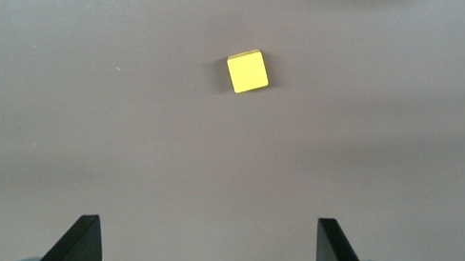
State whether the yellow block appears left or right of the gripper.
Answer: Hmm, right.
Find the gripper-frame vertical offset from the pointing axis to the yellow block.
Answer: Looks like 0.054 m up.
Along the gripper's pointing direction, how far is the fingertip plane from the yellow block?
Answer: Approx. 0.364 m.
